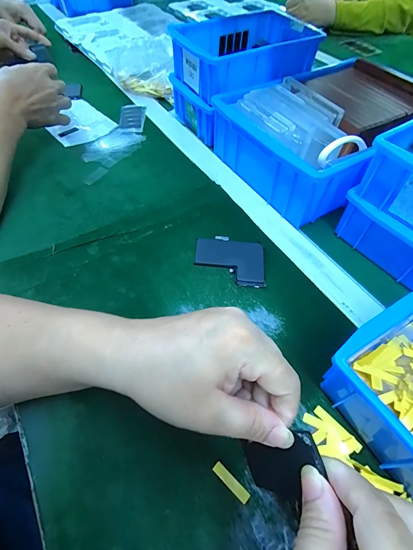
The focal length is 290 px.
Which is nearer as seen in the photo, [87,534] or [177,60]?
[87,534]

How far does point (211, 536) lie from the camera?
196 millimetres

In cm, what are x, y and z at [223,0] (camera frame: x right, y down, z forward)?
(5.9, -93.8, 98.5)

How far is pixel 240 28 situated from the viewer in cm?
48.2

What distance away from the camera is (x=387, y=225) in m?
0.297

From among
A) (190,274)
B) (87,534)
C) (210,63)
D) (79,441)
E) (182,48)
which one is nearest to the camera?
(87,534)

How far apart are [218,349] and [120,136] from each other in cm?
44.1

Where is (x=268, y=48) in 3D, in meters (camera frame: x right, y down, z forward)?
(0.085, -0.312, 0.400)

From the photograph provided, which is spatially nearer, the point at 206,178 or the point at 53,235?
the point at 53,235

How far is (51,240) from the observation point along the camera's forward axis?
13.26 inches

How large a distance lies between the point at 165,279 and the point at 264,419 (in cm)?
18.3

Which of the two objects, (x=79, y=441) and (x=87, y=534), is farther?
(x=79, y=441)

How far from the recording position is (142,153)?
1.487 feet

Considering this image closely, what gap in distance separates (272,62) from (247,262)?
313mm

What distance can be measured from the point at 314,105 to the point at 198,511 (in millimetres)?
455

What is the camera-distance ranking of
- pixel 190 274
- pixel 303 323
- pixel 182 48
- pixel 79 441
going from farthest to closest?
1. pixel 182 48
2. pixel 190 274
3. pixel 303 323
4. pixel 79 441

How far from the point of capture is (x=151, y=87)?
0.547m

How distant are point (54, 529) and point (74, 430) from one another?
5.8cm

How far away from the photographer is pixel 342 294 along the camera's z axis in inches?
12.17

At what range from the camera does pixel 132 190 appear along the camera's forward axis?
39.8 cm

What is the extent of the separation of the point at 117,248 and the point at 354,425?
0.283m

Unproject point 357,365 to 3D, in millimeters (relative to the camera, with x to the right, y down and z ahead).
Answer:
(125, 75, 247)

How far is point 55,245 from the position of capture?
33.2 centimetres
